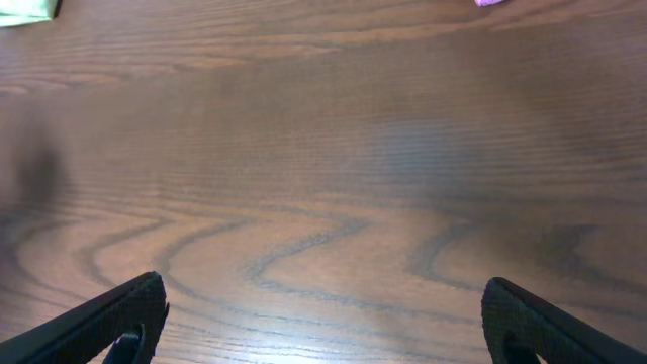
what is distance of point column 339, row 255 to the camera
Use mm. The depth is 269mm.
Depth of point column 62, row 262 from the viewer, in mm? Somewhere near 343mm.
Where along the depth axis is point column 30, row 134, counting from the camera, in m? Estimated at 0.424m.
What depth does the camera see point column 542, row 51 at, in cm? Its depth is about 27.9cm.
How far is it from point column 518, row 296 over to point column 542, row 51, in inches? Approximately 11.1in.
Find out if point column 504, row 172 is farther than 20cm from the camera yes
